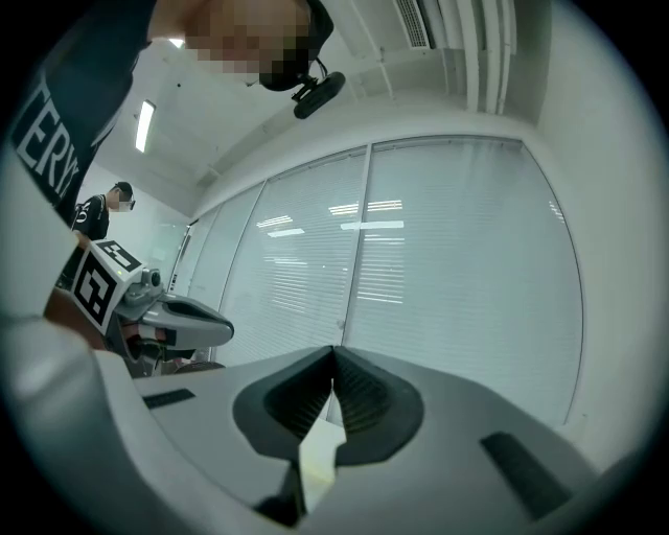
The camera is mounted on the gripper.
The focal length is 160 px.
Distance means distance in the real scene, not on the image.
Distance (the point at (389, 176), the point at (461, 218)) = 47.6 cm
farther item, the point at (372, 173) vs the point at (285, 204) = The point at (285, 204)
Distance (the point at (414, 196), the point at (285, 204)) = 90.5 cm
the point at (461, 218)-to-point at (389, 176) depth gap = 23.8 cm
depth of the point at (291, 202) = 113.1 cm
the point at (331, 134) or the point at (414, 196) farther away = The point at (331, 134)
